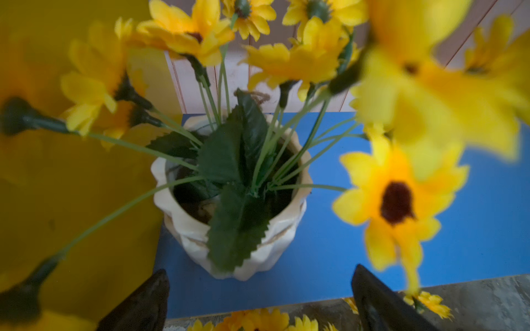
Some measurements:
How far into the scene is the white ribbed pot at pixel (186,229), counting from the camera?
~79 millimeters.
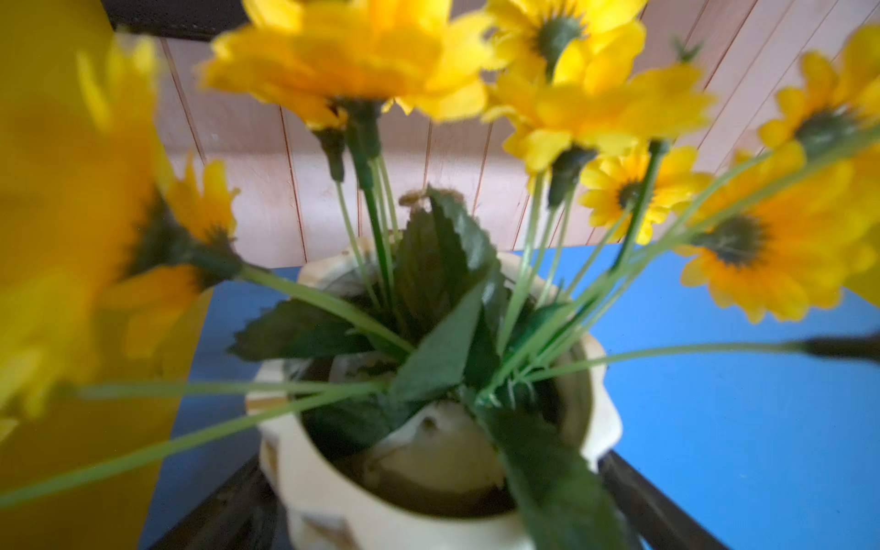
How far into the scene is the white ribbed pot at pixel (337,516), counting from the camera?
~53 millimeters.
